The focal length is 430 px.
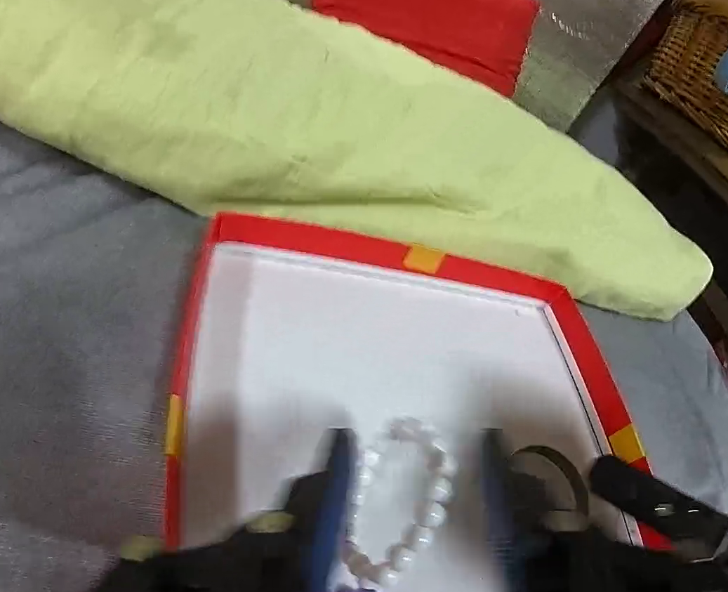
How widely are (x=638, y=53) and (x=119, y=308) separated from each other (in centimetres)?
100.0

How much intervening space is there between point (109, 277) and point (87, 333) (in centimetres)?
4.0

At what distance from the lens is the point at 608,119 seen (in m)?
0.866

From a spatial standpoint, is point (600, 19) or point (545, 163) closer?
point (545, 163)

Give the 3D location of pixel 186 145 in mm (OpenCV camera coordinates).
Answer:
(-109, -91, 234)

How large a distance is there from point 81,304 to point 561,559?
0.236 metres

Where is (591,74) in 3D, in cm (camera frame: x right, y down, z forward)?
(46.9, -49.2, 74.4)

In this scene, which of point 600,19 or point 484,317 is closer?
point 484,317

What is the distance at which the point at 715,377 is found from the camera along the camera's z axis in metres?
0.424

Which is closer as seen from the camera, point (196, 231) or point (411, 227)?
point (196, 231)

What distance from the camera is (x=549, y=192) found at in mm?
367

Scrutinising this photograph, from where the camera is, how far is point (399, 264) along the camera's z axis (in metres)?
0.286

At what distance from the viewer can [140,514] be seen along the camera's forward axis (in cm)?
14.4

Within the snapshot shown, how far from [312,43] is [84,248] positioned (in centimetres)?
25.1

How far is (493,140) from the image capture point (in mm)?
350

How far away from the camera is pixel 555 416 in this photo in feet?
0.841

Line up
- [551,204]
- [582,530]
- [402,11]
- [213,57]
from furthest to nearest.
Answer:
[402,11], [551,204], [213,57], [582,530]

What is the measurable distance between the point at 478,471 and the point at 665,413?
259 millimetres

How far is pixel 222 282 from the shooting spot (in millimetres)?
238

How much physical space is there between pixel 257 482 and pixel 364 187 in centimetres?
20.1

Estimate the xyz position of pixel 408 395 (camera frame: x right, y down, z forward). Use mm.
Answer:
(24, 54, 228)

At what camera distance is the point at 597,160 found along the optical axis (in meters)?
0.411

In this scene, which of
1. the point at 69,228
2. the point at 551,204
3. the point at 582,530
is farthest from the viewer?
the point at 551,204
